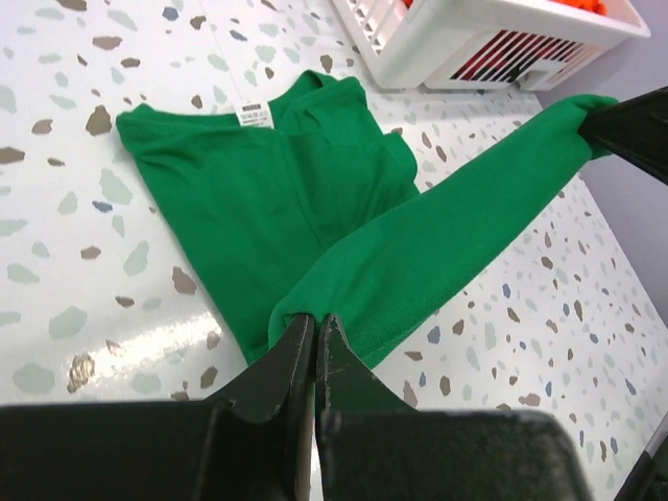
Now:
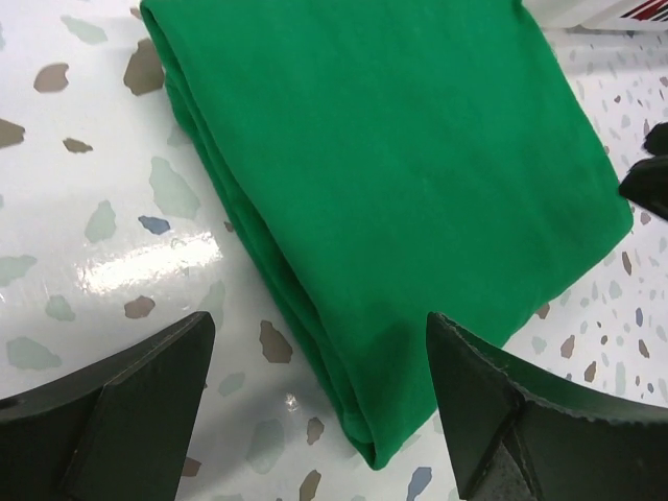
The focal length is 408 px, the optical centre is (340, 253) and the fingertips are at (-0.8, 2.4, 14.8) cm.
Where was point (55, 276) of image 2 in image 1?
[38, 231]
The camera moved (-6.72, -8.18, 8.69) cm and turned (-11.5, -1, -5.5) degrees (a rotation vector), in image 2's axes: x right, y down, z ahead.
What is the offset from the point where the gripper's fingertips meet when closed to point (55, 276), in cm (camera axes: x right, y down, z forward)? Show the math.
Match in image 1: (38, 231)
Lens distortion: small
With the camera's turn undone = (38, 231) rotated by (11.5, 1, 5.5) degrees = (45, 118)
Parallax in y = 118 - 276 = -158 px
Pixels from centre = 118 - 253 = -135 px
Depth = (focal length * move down - pixels from centre * move ahead) / parallax = (408 * (-8.18) - (-135) * 8.69) / (-158) = (-3337.44 - (-1173.15)) / (-158) = -2164.29 / (-158) = 13.7 cm
Right of the camera = (x - centre x) * depth / focal length = (55 - 340) * 13.7 / 408 = -9.6 cm
Down from the camera = (y - centre y) * depth / focal length = (276 - 253) * 13.7 / 408 = 0.8 cm
From the fingertips = (right, down, depth) - fingertips = (-9.6, 0.8, 13.7) - (-0.8, 2.4, 14.8) = (-8.8, -1.6, -1.1) cm
Between the fingers? no
